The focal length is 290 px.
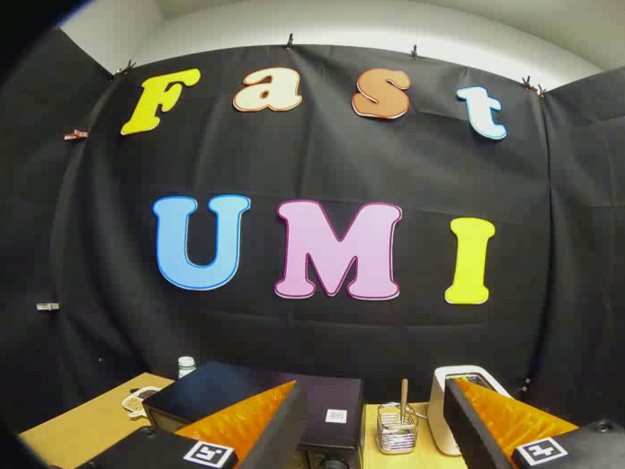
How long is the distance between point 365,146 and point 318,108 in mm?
230

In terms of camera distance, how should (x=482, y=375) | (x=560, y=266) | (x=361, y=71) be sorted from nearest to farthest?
(x=482, y=375)
(x=560, y=266)
(x=361, y=71)

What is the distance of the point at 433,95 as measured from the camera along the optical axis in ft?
3.01

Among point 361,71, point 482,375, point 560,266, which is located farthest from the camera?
point 361,71

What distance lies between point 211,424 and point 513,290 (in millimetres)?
1008

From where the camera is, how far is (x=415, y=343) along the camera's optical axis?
0.80 meters

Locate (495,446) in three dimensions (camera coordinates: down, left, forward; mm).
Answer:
(82, -56, 59)

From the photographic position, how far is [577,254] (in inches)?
27.91

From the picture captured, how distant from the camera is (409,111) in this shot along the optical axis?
0.92m

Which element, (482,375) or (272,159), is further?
(272,159)

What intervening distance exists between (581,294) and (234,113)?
1.43 metres

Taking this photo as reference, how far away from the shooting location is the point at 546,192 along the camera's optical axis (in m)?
0.84

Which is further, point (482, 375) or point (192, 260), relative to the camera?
point (192, 260)

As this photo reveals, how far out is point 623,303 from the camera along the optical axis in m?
0.49

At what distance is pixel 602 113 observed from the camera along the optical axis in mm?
590

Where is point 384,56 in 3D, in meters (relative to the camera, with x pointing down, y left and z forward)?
(-0.834, -0.231, 0.960)

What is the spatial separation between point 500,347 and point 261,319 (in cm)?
80.0

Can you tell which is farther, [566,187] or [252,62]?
[252,62]

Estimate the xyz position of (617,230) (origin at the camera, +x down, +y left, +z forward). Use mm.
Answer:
(-48, -953, 561)

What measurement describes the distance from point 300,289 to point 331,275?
104 mm

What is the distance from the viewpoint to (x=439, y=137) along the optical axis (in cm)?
89.6

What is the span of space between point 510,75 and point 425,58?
0.42 metres

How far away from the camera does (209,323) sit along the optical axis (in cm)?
86.8
